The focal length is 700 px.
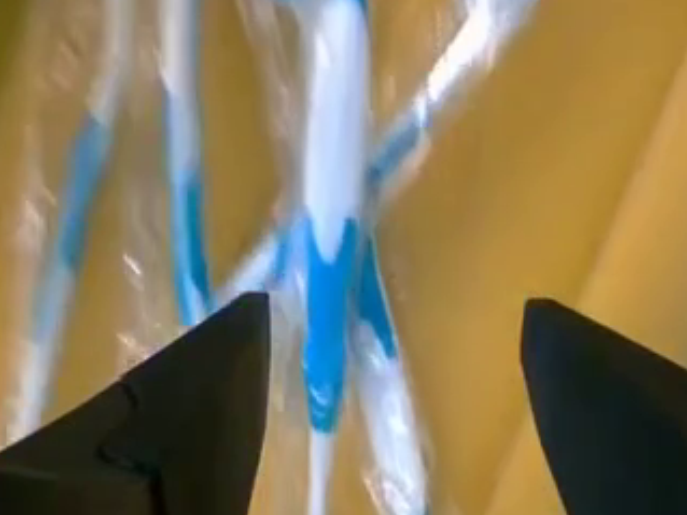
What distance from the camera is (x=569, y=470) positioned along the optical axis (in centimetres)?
9.2

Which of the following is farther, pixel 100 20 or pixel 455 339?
pixel 455 339

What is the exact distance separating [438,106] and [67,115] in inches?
3.67

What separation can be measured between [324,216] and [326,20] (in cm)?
4.5

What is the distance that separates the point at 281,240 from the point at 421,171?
1.60 inches

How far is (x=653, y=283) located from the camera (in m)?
0.19

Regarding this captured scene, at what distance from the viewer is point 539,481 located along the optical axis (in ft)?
0.66

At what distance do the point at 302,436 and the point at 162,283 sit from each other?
5.5cm

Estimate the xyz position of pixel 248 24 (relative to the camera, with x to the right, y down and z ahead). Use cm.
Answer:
(-2.3, -5.8, 16.9)

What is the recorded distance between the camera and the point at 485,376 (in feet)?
0.64

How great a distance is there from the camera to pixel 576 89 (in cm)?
18.2

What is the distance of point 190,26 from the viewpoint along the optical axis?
169mm

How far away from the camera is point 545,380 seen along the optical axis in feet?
0.32

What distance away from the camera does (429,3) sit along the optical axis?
17.2 cm

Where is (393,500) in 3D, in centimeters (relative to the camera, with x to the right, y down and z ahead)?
(1.3, 6.6, 19.4)

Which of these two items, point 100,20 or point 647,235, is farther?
point 647,235

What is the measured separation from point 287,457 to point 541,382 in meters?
0.11

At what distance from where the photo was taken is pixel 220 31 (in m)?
0.17

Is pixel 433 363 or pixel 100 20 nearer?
pixel 100 20

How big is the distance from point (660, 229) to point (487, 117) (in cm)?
5.8

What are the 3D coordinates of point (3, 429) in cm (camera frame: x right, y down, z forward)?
(-9.2, 4.6, 18.9)
